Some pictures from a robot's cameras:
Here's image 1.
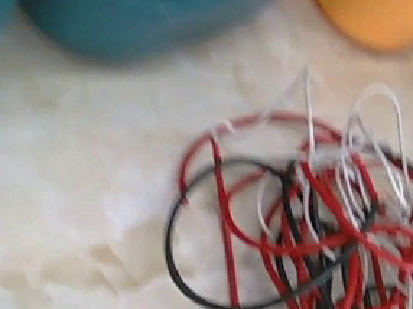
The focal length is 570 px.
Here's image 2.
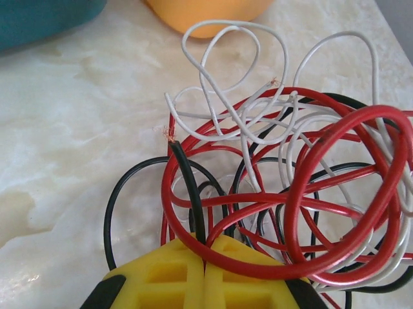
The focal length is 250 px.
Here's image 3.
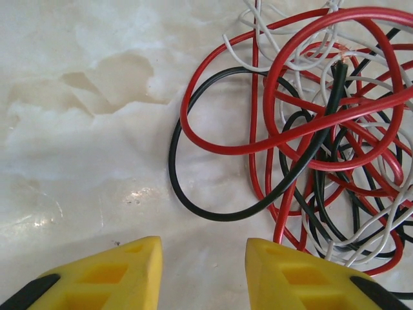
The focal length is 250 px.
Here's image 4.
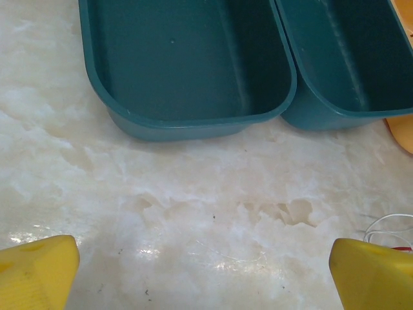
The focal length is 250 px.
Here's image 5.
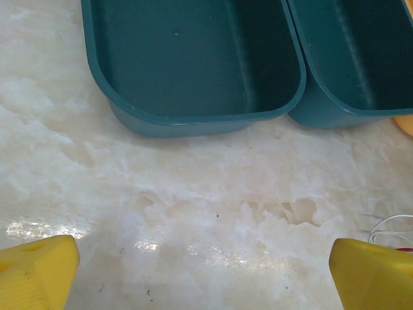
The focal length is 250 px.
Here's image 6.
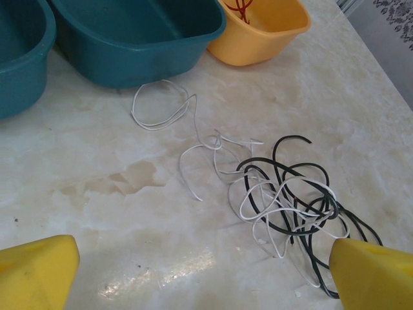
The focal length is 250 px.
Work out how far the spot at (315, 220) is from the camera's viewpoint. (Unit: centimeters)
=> Around 26.8 cm
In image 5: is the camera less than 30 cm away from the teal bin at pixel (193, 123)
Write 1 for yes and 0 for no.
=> 1
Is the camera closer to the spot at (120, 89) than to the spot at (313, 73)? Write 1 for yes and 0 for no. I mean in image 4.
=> 1
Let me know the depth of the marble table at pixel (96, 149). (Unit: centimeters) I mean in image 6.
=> Around 21.2 cm
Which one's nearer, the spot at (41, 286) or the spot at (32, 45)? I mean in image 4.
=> The spot at (41, 286)
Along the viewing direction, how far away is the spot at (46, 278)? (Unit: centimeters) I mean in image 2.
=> Around 12.6 cm
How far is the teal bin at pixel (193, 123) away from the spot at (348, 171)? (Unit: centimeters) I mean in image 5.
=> Around 20.8 cm
